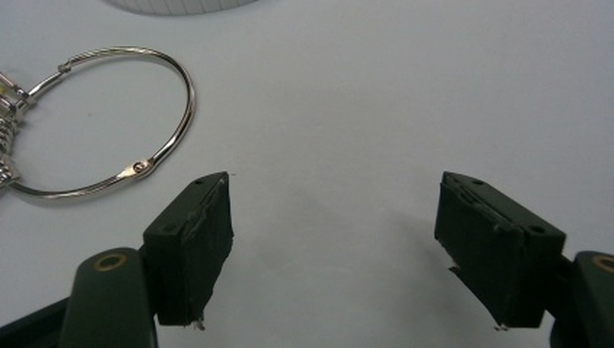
Depth-wise, pixel <358, 63> or pixel <184, 274>: which comes first? Answer: Pixel <184, 274>.
What's the camera depth reading for pixel <301, 97>? In centimeters, please. Answer: 15.1 centimeters.
Distance of pixel <197, 311> from the lens? In centimeters, please. Answer: 6.6 centimeters.
For this image, determine the depth of pixel <22, 145>. In centimeters, please. Answer: 14.4 centimeters.
Depth estimate for pixel <391, 71>, please. In centimeters, please. Answer: 15.6 centimeters.
